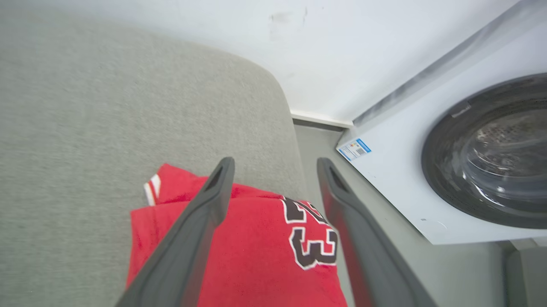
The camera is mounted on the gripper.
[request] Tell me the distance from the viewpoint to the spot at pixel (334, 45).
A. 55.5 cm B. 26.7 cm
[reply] A
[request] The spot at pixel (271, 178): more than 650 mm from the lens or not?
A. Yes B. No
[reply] B
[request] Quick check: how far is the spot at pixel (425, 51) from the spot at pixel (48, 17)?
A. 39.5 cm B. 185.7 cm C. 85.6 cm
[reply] C
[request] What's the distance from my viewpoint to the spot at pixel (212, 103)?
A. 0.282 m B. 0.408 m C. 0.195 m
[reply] A
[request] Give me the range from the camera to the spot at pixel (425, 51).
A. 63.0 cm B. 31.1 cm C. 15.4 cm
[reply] A
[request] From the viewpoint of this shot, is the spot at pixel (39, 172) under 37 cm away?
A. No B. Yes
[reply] B
